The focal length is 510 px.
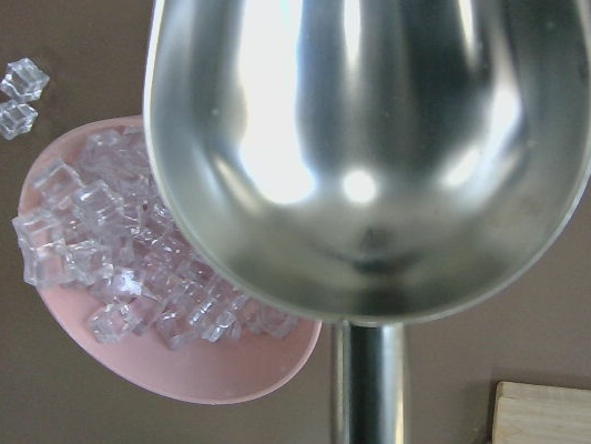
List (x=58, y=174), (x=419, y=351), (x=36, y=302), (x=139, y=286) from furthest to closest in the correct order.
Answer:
(x=36, y=302)
(x=419, y=351)
(x=139, y=286)
(x=58, y=174)

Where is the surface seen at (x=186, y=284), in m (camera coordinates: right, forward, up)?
(-0.077, 0.367, -0.044)

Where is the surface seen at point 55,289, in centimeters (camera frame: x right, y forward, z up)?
(-15.9, 34.9, -4.5)

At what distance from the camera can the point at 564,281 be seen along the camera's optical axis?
33.9 cm

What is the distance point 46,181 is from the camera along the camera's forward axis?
1.010 feet

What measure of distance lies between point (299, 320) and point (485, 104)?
0.235m

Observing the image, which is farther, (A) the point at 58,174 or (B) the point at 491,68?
(A) the point at 58,174

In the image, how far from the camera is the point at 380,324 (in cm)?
9.5

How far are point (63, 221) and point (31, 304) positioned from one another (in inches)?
9.32

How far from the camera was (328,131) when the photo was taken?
128 mm

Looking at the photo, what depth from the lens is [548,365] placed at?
14.68 inches

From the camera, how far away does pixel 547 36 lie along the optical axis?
12.4cm

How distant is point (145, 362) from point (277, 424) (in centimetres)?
17.8

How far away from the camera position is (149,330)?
14.91 inches

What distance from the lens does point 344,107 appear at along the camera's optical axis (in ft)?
0.421

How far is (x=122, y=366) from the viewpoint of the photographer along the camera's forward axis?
36.0 centimetres

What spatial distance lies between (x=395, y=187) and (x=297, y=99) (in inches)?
1.30

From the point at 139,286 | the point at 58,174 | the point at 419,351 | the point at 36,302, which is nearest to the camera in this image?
the point at 58,174

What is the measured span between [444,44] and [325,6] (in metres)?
0.032

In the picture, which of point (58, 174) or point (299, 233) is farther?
point (58, 174)

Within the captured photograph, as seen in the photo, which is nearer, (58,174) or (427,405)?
(58,174)

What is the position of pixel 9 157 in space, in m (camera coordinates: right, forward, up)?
(-0.238, 0.436, 0.054)
